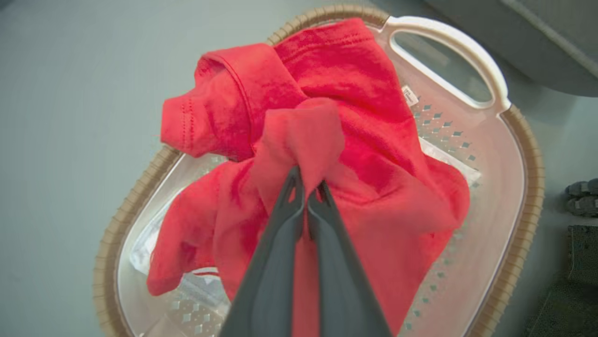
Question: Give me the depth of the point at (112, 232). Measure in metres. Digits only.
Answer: 0.134

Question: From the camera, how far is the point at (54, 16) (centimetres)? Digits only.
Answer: 30.0

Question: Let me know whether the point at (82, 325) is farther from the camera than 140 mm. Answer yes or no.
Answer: Yes.

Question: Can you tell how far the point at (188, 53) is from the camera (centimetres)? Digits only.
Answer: 31.1

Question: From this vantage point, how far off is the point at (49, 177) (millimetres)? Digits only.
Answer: 258

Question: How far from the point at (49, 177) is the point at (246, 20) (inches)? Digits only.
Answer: 12.2

